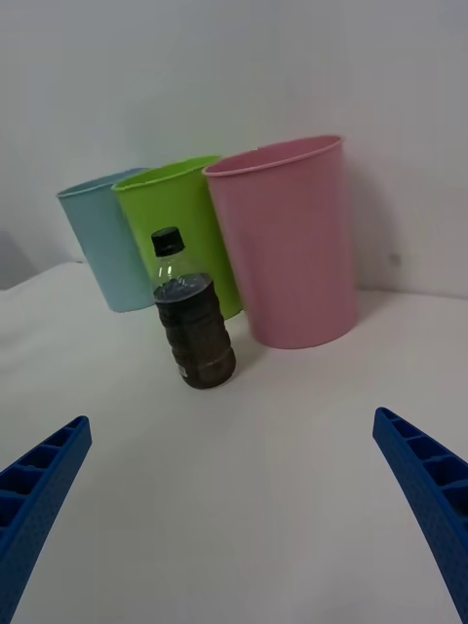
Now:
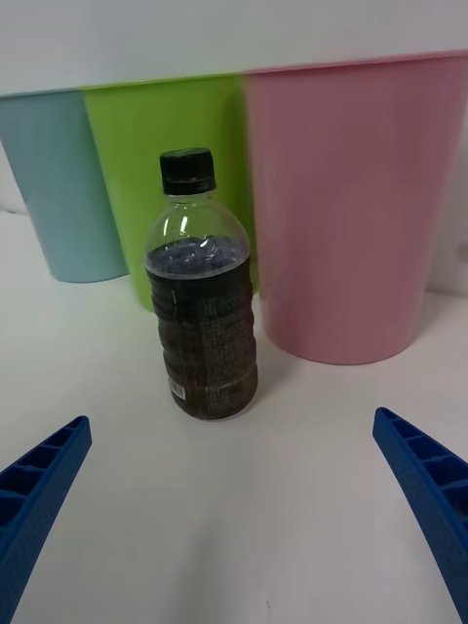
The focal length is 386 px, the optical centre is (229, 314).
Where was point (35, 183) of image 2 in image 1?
[91, 247]
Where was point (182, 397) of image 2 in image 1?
[185, 375]
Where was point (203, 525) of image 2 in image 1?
[192, 441]
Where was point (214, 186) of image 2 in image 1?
[183, 247]
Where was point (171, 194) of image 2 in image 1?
[159, 256]
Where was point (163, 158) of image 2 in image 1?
[152, 237]
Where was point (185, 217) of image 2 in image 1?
[170, 267]
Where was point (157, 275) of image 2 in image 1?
[158, 302]
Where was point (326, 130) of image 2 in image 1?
[245, 205]
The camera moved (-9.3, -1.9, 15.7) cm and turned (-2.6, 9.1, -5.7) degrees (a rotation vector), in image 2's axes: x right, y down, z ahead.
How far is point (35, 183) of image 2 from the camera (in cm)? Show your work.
In image 1: (91, 247)
Lens distortion: small
With the camera's turn undone = (91, 247) rotated by (2.6, -9.1, 5.7) degrees = (24, 205)
Disparity in y = 205 - 183 = 22 px
Pixels from centre = 205 - 314 = -109 px
Depth = (focal length * move down - pixels from centre * move ahead) / disparity = (386 * (-1.9) - (-109) * 15.7) / 22 = (-733.4 - (-1711.3)) / 22 = 977.9 / 22 = 44.4 cm
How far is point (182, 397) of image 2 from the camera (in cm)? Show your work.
In image 1: (185, 375)
Lens distortion: small
With the camera's turn undone = (185, 375) rotated by (2.6, -9.1, 5.7) degrees = (117, 351)
Disparity in x = 117 - 182 = -65 px
Pixels from centre = 117 - 229 = -112 px
Depth = (focal length * move right - pixels from centre * move ahead) / disparity = (386 * (-9.3) - (-112) * 15.7) / (-65) = (-3589.8 - (-1758.4)) / (-65) = -1831.4 / (-65) = 28.2 cm
